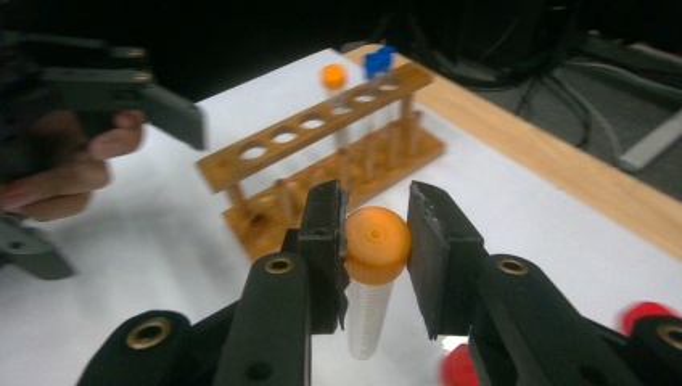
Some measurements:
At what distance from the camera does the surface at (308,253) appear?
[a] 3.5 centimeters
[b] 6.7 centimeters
[b] 6.7 centimeters
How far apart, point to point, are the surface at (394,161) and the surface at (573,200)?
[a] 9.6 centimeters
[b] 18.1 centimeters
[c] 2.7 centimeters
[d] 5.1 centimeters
[b] 18.1 centimeters
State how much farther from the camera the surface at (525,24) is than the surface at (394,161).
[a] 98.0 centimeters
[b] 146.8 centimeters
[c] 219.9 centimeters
[a] 98.0 centimeters
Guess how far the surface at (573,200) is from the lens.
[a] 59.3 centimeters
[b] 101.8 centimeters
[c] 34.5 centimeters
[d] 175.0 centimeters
[c] 34.5 centimeters
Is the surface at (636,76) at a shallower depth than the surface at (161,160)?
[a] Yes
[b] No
[b] No
